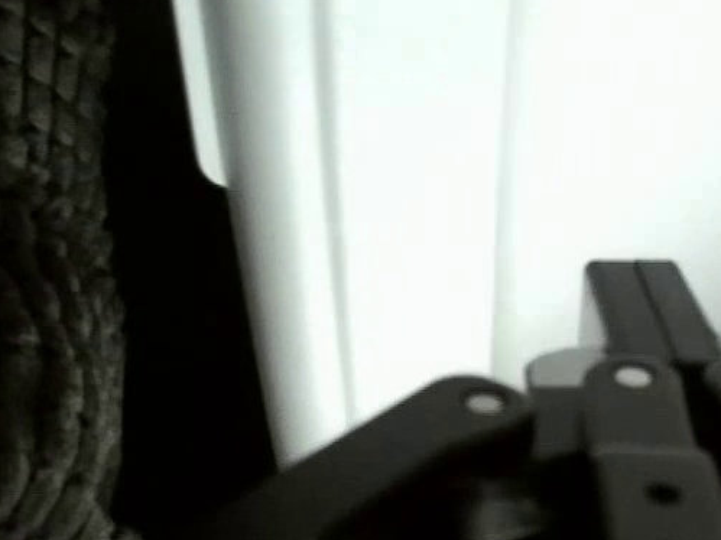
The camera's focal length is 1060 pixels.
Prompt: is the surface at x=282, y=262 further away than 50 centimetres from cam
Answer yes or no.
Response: no

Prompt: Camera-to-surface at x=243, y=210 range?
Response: 21.9 centimetres

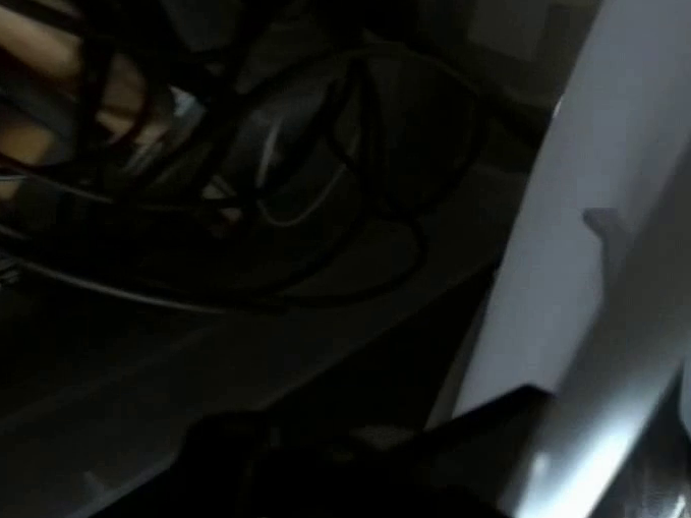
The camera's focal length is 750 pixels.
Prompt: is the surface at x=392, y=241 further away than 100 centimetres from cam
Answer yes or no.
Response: no

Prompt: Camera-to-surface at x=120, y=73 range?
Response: 39.1 centimetres

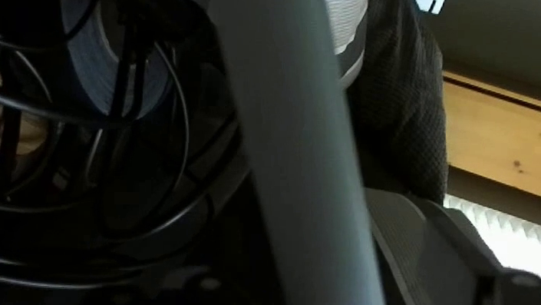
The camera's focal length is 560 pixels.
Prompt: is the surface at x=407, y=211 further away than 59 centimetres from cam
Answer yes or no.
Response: yes

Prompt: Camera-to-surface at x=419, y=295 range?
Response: 77.2 centimetres

